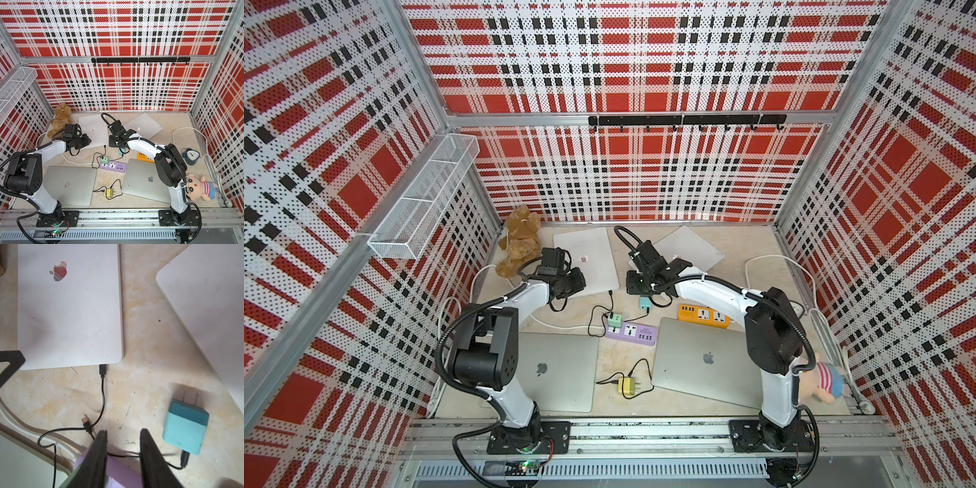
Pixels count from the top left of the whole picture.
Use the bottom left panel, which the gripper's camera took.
- In which direction and by how much should the end effector translate sideways to align with the loose teal charger at (186, 427) in cm? Digits only. Positive means right.
= +7.1
- The gripper tips — how far from the black charger plug at (102, 369) in cm? Digits only.
= 12.2
- Forward distance along the gripper's pointing direction, fingertips to the loose teal charger at (186, 427) in cm? Digits only.
= 4.4
